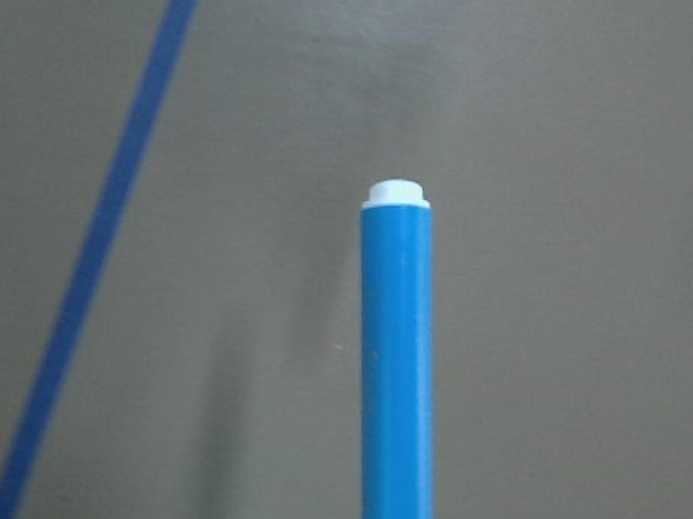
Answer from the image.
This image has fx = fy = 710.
Q: Based on this photo, what's the distance between the spot at pixel (x=331, y=344) and the blue pen near (x=397, y=412)?
A: about 141 mm
Q: Compare the depth of the spot at pixel (x=331, y=344) and the blue pen near (x=397, y=412). Which is farther?
A: the spot at pixel (x=331, y=344)
Q: Quick one: depth of the spot at pixel (x=225, y=139)?
A: about 277 mm
Q: 100 mm: is the spot at pixel (x=41, y=72) farther than that from the camera?
A: yes
Q: the depth at the spot at pixel (x=124, y=309)?
A: about 270 mm
Q: What's the straight distance from the spot at pixel (x=567, y=307) over to the spot at pixel (x=455, y=234)?
A: about 58 mm
